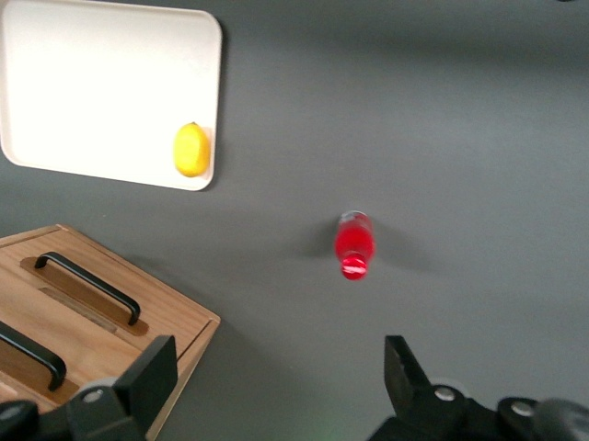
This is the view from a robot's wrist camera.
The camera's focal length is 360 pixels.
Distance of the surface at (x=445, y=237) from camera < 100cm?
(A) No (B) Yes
B
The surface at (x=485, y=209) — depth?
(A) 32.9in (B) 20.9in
B
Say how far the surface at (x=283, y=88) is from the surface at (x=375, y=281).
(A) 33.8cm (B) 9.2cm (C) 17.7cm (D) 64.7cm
A
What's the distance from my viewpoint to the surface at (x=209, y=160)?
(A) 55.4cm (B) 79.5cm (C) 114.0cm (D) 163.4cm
A
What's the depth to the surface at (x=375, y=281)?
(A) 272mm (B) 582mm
B
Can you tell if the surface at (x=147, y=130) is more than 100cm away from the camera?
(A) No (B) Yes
A
